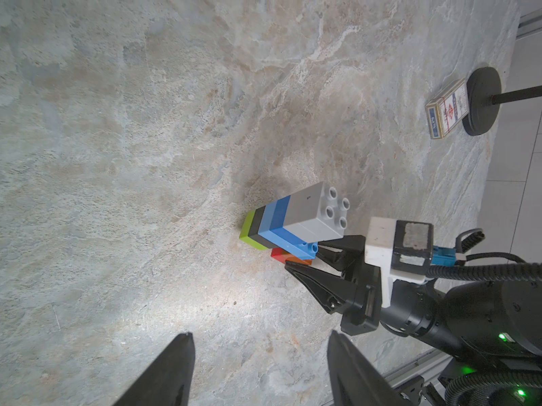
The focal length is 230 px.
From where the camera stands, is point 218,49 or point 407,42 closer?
point 218,49

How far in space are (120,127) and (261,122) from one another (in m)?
0.137

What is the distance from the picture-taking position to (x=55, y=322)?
186 mm

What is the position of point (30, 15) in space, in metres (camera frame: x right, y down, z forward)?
(-0.171, -0.126, 0.161)

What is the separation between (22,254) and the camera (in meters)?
0.171

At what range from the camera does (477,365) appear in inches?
8.95

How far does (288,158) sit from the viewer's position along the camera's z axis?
0.282 metres

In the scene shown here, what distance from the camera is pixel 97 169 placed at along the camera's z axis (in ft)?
0.621

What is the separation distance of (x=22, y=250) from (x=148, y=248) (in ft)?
0.297

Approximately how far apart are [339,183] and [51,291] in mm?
333

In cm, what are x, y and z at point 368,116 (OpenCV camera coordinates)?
(13.8, -11.5, 33.8)

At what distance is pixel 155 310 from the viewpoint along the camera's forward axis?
0.226 metres

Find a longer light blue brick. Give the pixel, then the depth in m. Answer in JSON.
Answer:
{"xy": [284, 239], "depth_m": 0.217}

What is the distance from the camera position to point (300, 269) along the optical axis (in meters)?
0.243

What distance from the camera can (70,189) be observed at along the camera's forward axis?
0.596ft

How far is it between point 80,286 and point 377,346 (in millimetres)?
484

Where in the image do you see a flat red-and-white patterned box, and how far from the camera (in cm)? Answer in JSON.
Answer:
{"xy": [445, 109], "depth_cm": 39.8}

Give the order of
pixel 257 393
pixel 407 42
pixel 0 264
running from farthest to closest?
pixel 407 42, pixel 257 393, pixel 0 264

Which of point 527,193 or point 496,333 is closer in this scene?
point 496,333
